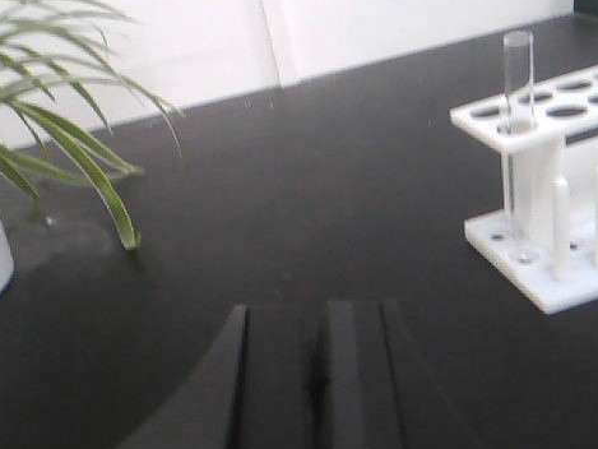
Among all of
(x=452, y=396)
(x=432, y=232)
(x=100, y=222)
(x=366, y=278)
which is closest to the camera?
(x=452, y=396)

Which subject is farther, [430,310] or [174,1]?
[174,1]

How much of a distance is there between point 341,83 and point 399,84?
3.49 inches

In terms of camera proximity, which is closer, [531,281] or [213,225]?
[531,281]

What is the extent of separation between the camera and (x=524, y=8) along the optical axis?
2.939 ft

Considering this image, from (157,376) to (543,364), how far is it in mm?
219

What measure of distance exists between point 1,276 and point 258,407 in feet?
1.596

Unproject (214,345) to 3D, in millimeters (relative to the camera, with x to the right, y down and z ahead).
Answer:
(-14, 19, 103)

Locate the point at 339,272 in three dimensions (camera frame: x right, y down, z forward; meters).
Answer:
(0.029, 0.034, 0.441)

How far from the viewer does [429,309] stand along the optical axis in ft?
1.267

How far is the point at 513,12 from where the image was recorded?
89.5 centimetres

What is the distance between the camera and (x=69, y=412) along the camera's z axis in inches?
14.69

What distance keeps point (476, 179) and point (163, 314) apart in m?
0.273

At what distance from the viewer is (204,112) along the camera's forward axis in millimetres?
835

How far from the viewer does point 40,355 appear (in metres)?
0.429

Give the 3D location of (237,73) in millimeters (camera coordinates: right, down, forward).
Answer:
(-85, -211, 869)

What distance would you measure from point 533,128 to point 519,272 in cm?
9.1

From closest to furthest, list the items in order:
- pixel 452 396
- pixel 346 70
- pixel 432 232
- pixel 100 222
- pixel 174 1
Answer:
pixel 452 396, pixel 432 232, pixel 100 222, pixel 174 1, pixel 346 70

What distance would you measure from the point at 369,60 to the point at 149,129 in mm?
324

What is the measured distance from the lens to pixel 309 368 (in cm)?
9.8

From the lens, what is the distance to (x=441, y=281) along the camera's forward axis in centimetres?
40.8

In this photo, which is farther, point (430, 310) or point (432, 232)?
point (432, 232)

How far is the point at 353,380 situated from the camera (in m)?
0.092
